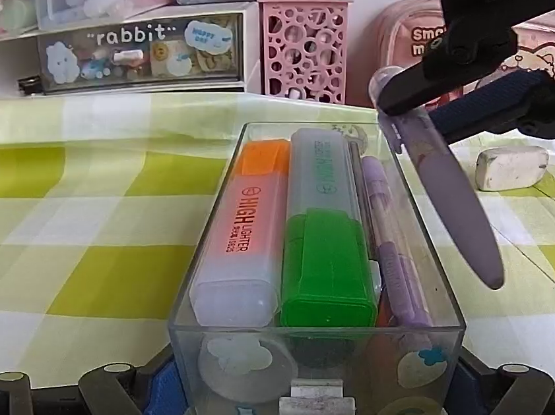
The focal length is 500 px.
- What's the actual width across the white eraser (cm)?
- 3.0 centimetres
- Which is closer to the camera if you compare the white eraser and the orange highlighter at [242, 229]?
- the orange highlighter
- Calculate the distance from the white eraser at [513, 168] to the orange highlighter at [242, 229]. (Unit: cm)
- 19.8 centimetres
- What distance separates the green highlighter at [325, 242] from the purple pen at [391, 236] (cm)?
- 2.3 centimetres
